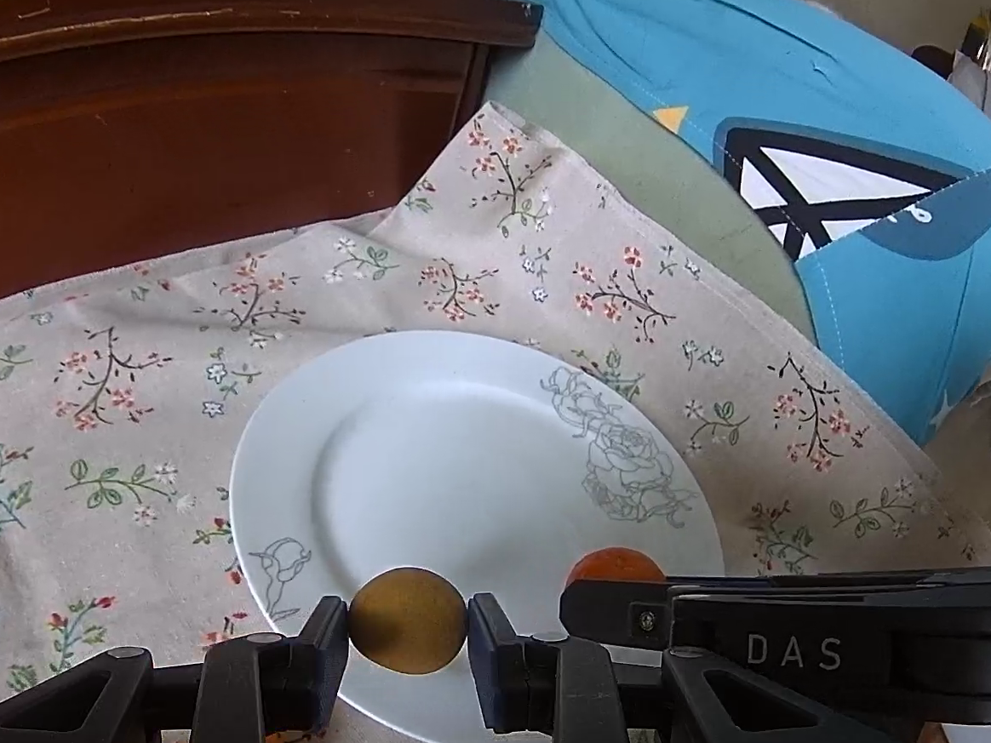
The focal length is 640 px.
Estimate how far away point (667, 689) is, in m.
0.089
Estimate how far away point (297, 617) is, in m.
0.197
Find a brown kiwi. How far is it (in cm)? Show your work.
Position in the image: (409, 620)
Edges: (389, 668), (427, 571)
Span in the image = sqrt((427 - 389)^2 + (668 - 571)^2) = 104 px
True span: about 2.5 cm
Distance from the camera = focal length * true span / span in the image = 640 * 2.5 / 104 = 15.4 cm
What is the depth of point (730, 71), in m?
0.229
